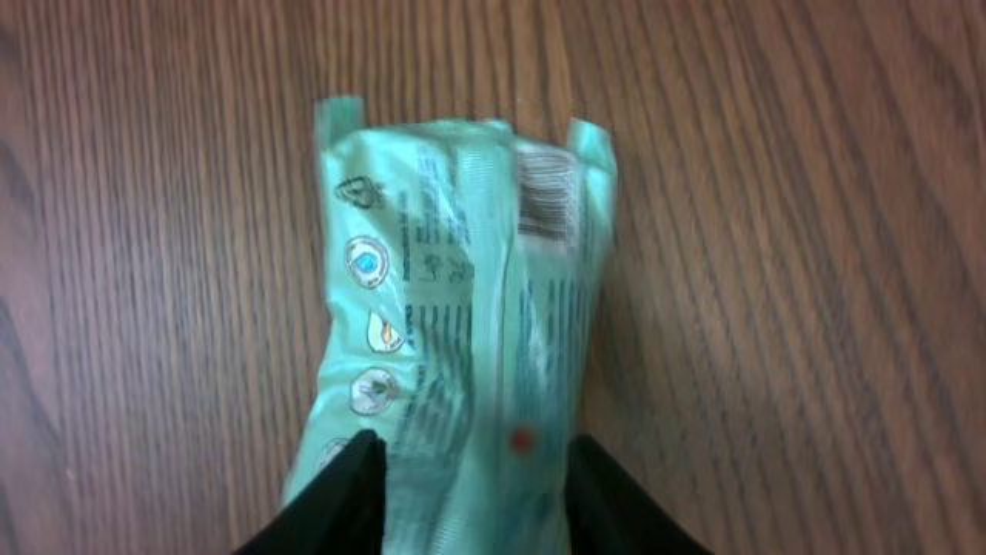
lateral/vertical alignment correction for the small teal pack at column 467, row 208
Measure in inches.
left 0.2 / up 1.4
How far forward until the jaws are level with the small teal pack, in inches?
1.8
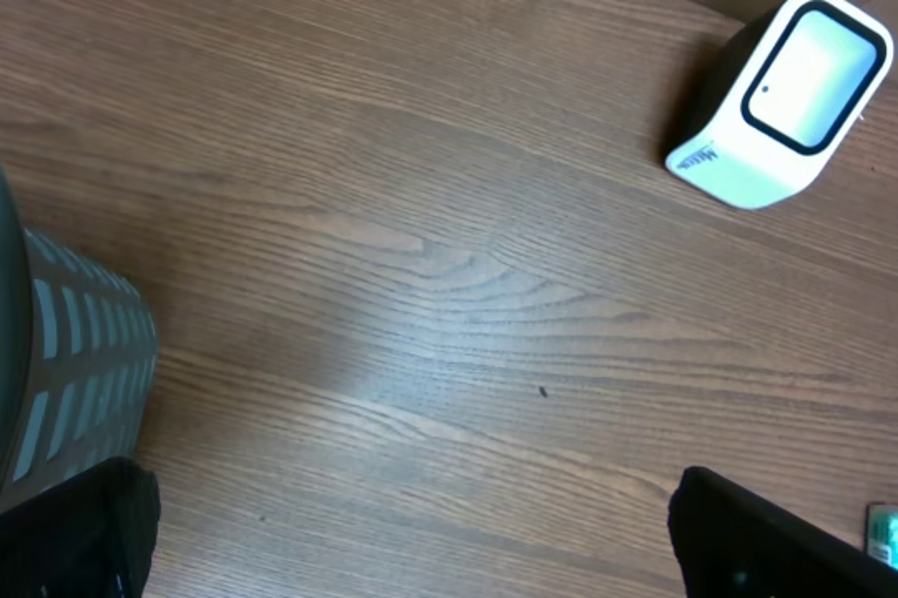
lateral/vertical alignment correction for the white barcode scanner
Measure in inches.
right 10.4 / up 2.2
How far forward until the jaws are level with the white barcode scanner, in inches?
12.6
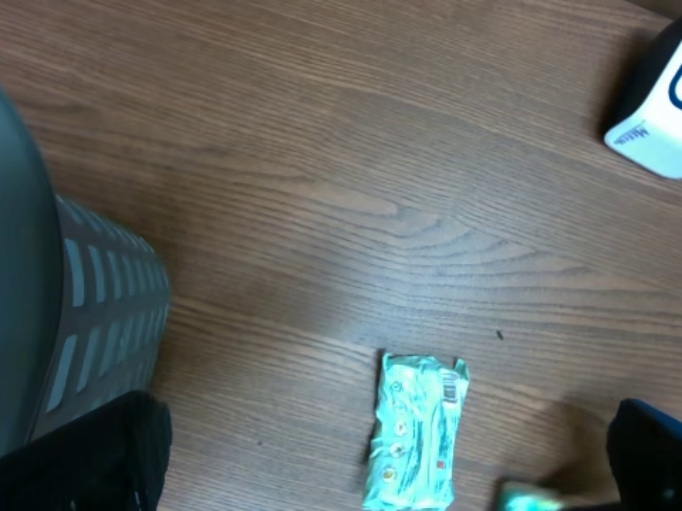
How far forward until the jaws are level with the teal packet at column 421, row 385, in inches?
8.5
